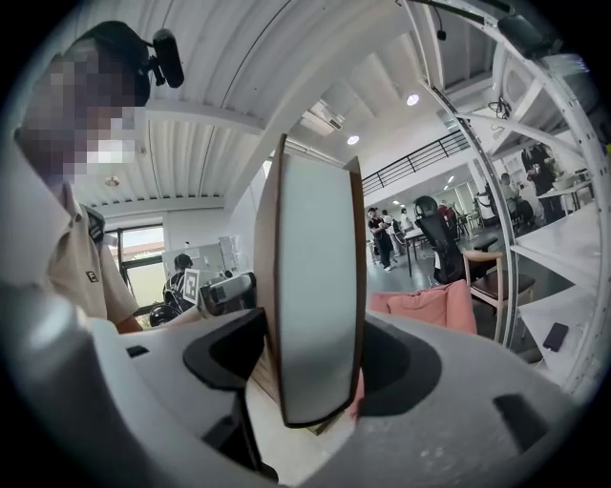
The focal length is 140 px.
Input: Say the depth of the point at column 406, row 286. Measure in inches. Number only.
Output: 82
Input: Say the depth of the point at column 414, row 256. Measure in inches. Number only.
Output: 127
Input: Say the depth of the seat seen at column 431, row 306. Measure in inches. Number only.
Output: 25
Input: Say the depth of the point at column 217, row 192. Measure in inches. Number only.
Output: 97
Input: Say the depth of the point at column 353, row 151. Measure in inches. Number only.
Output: 237
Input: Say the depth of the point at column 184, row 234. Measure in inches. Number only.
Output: 82
